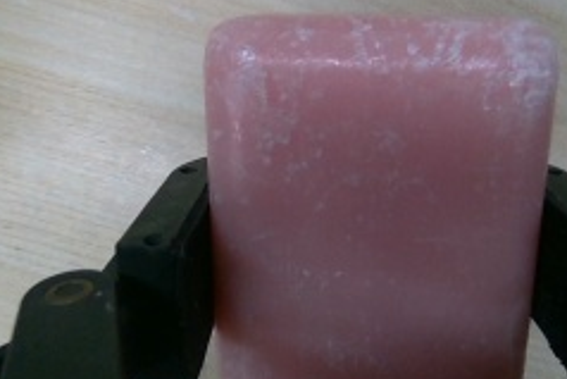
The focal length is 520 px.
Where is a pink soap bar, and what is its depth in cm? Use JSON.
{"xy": [379, 115], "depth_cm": 7.1}
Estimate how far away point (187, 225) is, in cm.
7.7
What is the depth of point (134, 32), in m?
0.12
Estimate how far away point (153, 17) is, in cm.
11.8
